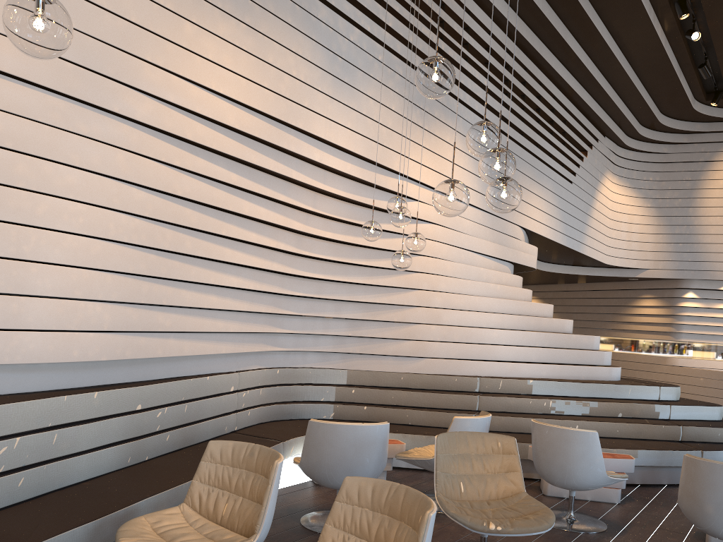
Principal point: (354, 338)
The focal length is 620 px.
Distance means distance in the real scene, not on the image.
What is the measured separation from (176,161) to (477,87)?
14.8 feet

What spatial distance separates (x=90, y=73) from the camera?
3420 mm

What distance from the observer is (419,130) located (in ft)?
20.5

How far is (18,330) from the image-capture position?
11.0 feet

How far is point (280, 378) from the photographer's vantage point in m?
6.19

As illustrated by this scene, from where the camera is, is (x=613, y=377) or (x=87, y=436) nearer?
(x=87, y=436)

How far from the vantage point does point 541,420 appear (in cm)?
642

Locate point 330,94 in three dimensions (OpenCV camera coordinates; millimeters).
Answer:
(-198, -1996, 5088)

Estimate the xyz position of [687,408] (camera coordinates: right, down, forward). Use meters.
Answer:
(3.71, 0.78, 6.94)

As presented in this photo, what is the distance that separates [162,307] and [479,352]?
12.5 ft

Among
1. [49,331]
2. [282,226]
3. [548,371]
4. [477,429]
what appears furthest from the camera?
[548,371]

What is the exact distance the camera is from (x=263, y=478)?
3037 mm

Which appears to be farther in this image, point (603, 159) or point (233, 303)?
point (603, 159)

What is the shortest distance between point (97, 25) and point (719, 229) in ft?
40.5

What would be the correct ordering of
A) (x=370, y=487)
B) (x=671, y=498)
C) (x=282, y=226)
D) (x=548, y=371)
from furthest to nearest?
(x=548, y=371) > (x=671, y=498) > (x=282, y=226) > (x=370, y=487)

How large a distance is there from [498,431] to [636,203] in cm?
844

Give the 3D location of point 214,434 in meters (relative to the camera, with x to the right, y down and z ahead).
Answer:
(-1.15, 0.79, 5.12)

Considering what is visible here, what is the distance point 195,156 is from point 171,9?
0.87m

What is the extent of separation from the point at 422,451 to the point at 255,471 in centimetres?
237

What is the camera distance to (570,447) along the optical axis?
4458 mm

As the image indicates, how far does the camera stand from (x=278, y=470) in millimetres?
2861

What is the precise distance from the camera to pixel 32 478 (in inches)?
128

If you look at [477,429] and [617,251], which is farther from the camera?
[617,251]
